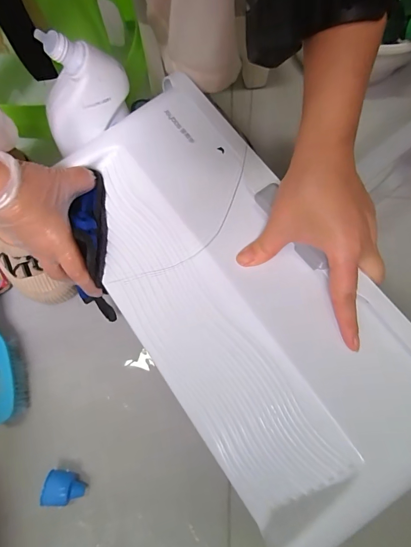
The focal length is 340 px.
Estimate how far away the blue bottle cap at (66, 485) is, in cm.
36.3
